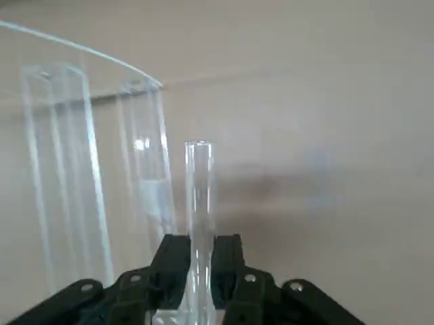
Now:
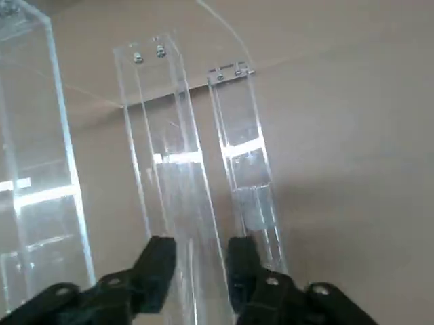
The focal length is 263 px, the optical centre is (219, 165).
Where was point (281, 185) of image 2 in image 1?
[176, 181]
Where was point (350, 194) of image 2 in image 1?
[227, 192]
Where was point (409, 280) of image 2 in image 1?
[263, 260]
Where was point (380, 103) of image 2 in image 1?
[257, 122]
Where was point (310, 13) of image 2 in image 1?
[211, 42]
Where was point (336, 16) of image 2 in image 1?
[230, 47]
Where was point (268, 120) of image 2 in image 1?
[170, 127]
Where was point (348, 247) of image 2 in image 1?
[222, 233]
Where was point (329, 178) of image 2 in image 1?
[213, 178]
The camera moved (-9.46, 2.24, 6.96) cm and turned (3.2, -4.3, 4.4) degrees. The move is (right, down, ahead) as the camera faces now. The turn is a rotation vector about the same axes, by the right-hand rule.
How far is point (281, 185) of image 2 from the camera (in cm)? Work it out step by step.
Match in image 1: (176, 181)
Lens distortion: small
With the camera's turn undone = (176, 181) rotated by (-3.2, 4.3, -4.4) degrees = (198, 198)
Parallax in x = 198 - 281 = -83 px
Pixels from centre = 198 - 219 = -21 px
Depth = (focal length · move right - pixels from centre · move ahead) / parallax = (263 · (-9.46) - (-21) · 6.96) / (-83) = (-2487.98 - (-146.16)) / (-83) = -2341.82 / (-83) = 28.2 cm
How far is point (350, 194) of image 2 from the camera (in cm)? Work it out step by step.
Match in image 1: (227, 192)
Lens distortion: small
With the camera's turn undone = (227, 192) rotated by (-3.2, 4.3, -4.4) degrees = (250, 206)
Parallax in x = 250 - 350 = -100 px
Pixels from centre = 250 - 219 = 31 px
Depth = (focal length · move right - pixels from centre · move ahead) / parallax = (263 · (-9.46) - 31 · 6.96) / (-100) = (-2487.98 - 215.76) / (-100) = -2703.74 / (-100) = 27.0 cm
